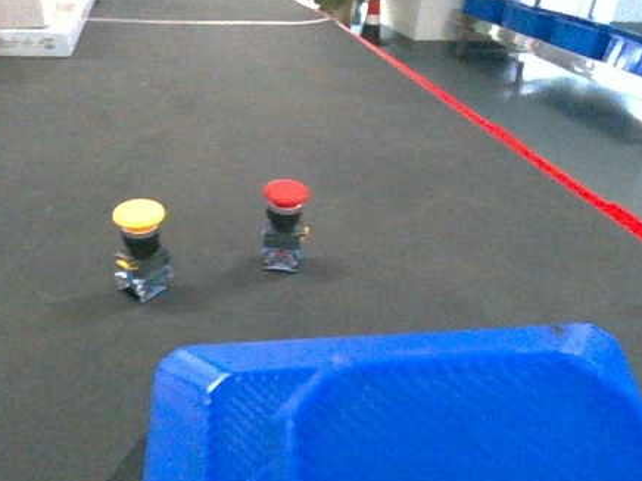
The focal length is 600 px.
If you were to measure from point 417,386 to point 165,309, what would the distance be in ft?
1.442

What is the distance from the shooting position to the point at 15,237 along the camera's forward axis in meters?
0.568

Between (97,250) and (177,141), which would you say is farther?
(177,141)

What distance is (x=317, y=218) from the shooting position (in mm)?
651

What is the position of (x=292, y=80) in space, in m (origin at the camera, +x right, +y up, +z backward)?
(-0.053, 0.289, -1.084)

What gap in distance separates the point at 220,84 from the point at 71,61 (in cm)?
28.8

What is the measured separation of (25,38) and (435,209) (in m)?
0.817

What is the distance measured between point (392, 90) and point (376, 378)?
105.5 cm

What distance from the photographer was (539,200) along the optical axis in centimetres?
74.7

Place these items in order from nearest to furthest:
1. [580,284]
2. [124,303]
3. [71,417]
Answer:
[71,417] → [124,303] → [580,284]

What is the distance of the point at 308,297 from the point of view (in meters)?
0.521

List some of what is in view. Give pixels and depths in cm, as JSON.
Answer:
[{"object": "red-capped button", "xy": [287, 222], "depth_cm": 52.6}, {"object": "yellow-capped button", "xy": [140, 246], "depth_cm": 47.1}]

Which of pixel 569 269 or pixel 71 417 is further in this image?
pixel 569 269

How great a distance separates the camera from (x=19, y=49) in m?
1.059

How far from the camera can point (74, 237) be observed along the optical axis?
0.575m

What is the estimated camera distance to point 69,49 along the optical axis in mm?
1095

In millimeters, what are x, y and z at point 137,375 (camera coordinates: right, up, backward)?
(-133, -98, -424)

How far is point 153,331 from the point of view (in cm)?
46.4
